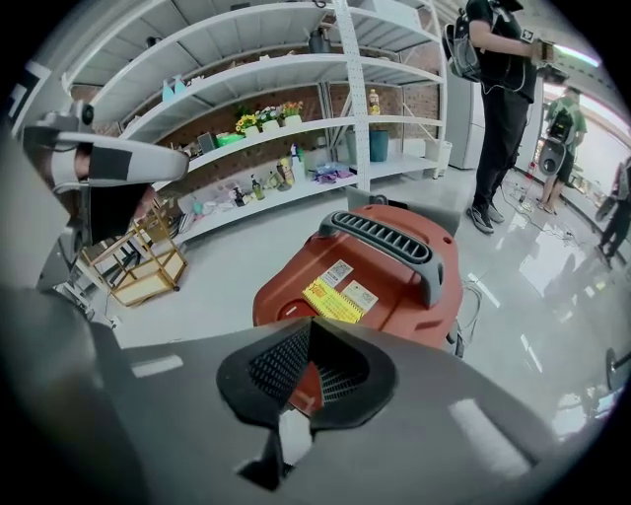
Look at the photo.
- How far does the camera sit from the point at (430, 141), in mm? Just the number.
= 1132
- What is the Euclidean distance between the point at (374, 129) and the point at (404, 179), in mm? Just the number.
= 698
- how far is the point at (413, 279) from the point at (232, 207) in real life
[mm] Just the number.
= 1204
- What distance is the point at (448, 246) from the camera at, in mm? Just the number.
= 146
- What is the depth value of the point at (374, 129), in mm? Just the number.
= 1385
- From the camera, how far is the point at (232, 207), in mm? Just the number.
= 1028
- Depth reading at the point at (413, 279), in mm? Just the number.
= 132
